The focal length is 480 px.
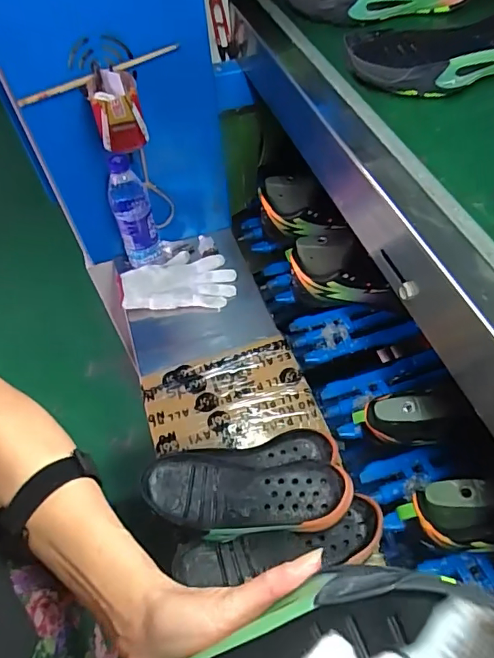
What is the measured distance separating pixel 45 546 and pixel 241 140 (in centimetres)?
72.9

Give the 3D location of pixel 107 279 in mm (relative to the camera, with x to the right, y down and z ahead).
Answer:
(-295, -105, 1031)

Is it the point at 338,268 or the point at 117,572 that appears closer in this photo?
the point at 117,572

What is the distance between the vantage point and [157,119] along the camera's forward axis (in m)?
0.757

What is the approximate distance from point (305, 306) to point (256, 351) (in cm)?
27.6

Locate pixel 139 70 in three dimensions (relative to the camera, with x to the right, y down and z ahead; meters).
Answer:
(-0.151, -0.367, 0.680)

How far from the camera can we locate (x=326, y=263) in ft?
2.602

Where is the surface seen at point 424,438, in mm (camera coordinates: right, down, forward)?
(242, 149, 649)

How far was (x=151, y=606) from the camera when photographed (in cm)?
28.6

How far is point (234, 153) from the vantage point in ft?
2.922

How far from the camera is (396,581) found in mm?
234

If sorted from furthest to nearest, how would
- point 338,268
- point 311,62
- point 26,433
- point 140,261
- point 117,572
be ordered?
point 140,261
point 338,268
point 311,62
point 26,433
point 117,572

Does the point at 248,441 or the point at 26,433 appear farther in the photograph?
the point at 248,441

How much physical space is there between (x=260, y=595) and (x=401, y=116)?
49.2 centimetres

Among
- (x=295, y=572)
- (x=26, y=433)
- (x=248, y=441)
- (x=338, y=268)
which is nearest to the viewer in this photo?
(x=295, y=572)

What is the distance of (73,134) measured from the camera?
734 millimetres

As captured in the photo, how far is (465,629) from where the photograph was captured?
0.704 feet

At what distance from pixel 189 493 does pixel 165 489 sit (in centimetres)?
3.0

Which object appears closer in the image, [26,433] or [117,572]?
[117,572]

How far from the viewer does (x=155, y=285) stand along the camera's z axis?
841 mm

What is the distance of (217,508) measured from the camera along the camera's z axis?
23.44 inches

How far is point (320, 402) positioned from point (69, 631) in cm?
46.1

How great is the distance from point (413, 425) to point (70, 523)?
1.437 ft
